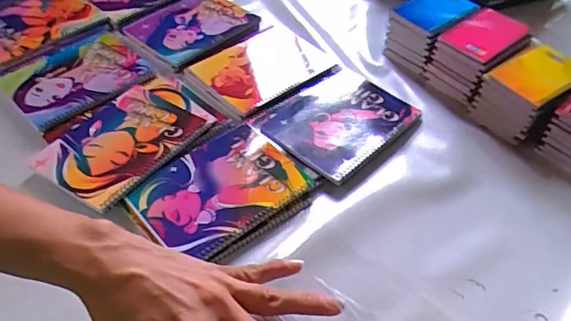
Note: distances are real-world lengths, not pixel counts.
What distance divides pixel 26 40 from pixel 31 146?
0.22 m

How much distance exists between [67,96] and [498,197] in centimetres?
62.1

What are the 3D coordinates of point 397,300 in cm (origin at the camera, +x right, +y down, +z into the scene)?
(12.5, 15.6, 52.3)

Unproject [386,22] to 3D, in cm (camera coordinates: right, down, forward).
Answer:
(17.7, -24.1, 82.5)

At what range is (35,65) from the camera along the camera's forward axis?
72.9cm

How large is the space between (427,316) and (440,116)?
318 mm

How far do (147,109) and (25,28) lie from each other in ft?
1.00

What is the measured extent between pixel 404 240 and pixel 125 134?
0.39m

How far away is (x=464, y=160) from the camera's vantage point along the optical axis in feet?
2.13

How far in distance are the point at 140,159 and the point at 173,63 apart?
21.9 centimetres

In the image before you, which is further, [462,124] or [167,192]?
[462,124]

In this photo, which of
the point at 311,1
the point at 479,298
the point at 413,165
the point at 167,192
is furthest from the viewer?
the point at 311,1

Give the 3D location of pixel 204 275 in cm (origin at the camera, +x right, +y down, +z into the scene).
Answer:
(-5.1, 7.2, 29.4)

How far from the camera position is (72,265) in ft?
0.92

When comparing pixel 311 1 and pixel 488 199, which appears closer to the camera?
pixel 488 199

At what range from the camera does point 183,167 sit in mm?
616

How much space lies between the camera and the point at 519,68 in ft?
2.21

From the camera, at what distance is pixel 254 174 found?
61.3 cm

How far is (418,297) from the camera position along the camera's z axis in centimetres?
52.6

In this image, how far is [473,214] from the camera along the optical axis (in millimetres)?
598

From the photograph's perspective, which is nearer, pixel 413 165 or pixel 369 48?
pixel 413 165

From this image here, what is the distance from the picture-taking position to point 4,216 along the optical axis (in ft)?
0.97

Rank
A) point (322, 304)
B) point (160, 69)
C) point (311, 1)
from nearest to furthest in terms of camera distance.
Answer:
1. point (322, 304)
2. point (160, 69)
3. point (311, 1)
